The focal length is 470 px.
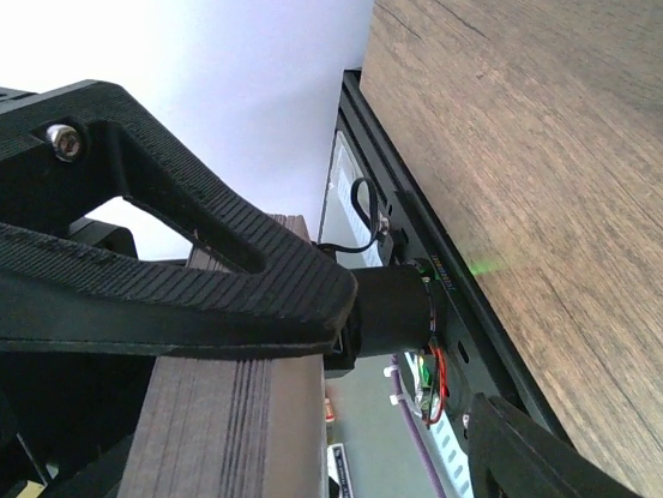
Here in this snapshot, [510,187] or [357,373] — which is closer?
[510,187]

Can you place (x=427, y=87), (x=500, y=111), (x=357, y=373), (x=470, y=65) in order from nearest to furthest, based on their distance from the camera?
(x=500, y=111), (x=470, y=65), (x=427, y=87), (x=357, y=373)

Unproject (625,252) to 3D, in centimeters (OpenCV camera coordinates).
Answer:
(11.6, 0.1, 18.4)

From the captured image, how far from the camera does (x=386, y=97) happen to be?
40.8 cm

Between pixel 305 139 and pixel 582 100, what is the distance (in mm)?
409

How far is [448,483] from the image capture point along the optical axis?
1.108 ft

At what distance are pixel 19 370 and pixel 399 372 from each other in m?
0.34

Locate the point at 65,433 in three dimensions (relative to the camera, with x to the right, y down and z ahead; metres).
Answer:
(-0.073, 0.050, 0.126)

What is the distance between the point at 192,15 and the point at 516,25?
1.084ft

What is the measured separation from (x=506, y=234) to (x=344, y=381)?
397 mm

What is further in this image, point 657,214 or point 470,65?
point 470,65

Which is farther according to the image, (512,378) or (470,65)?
(470,65)

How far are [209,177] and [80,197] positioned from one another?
2.7 cm

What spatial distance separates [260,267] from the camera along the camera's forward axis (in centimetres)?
7.9

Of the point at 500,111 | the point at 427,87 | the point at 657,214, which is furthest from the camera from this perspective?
the point at 427,87

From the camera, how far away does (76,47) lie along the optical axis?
0.44 metres

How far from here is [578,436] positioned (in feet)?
0.70

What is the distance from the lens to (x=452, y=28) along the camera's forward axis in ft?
0.97

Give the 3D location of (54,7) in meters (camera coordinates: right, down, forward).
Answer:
(-0.249, -0.216, 0.417)

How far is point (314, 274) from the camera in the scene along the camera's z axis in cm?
7.7

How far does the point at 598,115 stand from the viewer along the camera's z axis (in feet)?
0.63

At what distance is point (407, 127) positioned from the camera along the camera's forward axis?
1.227ft
